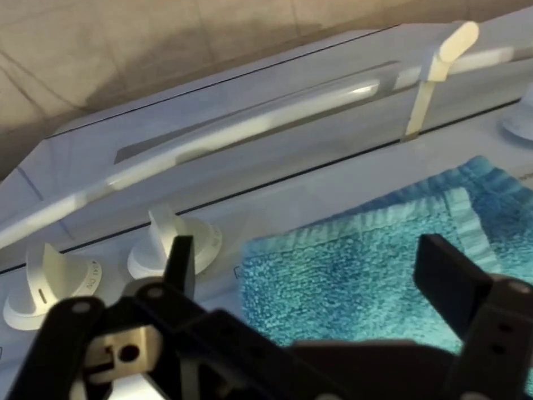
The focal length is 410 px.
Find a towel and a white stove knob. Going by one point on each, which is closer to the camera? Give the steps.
Towel: pixel (330, 290), depth ≈ 18.6 cm
White stove knob: pixel (61, 276), depth ≈ 24.0 cm
Depths: 18.6 < 24.0
Closer to the camera: towel
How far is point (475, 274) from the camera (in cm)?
11.9
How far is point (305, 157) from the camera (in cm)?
33.7
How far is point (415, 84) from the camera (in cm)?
31.0
